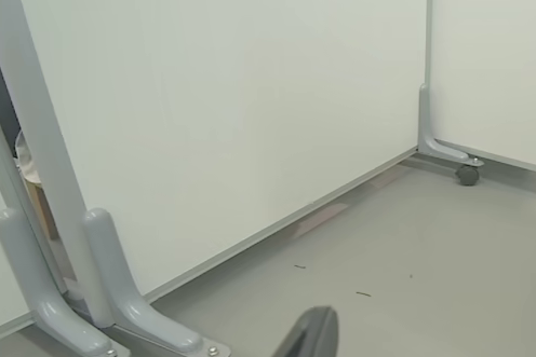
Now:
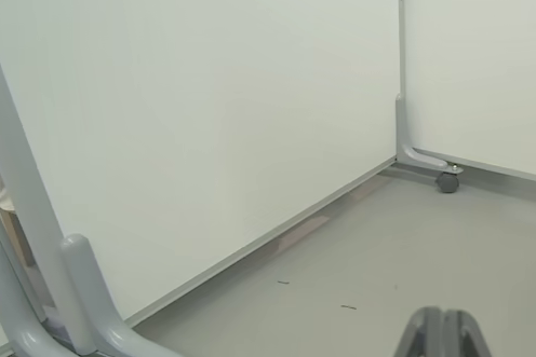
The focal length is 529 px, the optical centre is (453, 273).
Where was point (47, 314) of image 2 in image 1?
[67, 286]
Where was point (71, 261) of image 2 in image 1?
[93, 235]
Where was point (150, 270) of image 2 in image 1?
[170, 248]
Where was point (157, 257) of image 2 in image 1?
[177, 235]
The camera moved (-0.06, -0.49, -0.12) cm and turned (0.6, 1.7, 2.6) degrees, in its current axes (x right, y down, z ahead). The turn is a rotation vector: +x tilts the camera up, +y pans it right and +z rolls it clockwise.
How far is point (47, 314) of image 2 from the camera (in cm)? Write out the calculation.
Same point in image 1: (67, 286)
Lens distortion: too large to triangulate
Estimated depth ≈ 67.6 cm
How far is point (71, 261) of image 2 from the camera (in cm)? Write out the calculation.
Same point in image 1: (93, 235)
Lens distortion: too large to triangulate
Estimated depth ≈ 62.6 cm
